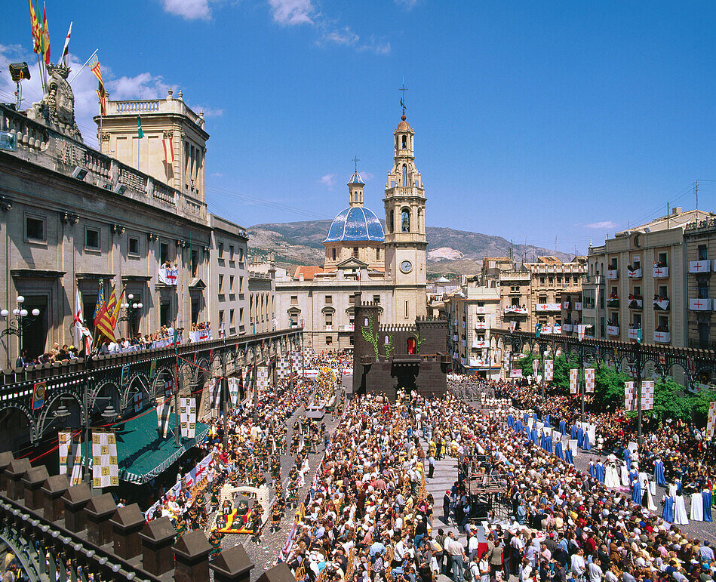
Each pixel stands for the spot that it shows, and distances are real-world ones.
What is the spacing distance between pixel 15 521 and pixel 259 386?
2936cm

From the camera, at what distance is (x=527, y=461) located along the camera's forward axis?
2102 cm

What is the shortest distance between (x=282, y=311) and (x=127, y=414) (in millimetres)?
56090

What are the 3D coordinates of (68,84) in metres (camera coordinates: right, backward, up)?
(-11.96, -21.54, 8.51)

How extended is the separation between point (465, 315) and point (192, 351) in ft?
144

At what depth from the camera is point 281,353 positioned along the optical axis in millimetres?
47245

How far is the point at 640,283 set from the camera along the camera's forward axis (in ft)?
146

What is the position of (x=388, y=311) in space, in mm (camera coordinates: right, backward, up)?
(4778, -78749, -3121)

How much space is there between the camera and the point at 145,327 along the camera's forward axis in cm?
2731

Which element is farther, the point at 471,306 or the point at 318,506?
the point at 471,306

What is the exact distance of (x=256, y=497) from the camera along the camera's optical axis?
742 inches

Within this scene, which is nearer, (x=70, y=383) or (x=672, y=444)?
(x=70, y=383)

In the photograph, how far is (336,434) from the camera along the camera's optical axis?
84.7 feet

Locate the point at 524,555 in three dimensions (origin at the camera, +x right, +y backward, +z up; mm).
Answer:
(4670, -14364, -7384)

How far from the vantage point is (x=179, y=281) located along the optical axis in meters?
32.2

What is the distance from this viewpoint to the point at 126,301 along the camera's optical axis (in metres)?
24.8

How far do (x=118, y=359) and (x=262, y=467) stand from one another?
7876 mm

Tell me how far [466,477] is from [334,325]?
59779mm

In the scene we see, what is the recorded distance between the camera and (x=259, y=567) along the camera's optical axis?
50.9 feet

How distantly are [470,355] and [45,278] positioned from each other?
5018 cm

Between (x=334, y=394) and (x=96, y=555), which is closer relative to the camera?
(x=96, y=555)

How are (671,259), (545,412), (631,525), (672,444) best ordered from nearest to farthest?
(631,525) → (672,444) → (545,412) → (671,259)

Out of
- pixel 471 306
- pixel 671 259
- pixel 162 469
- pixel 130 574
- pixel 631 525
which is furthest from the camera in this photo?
pixel 471 306
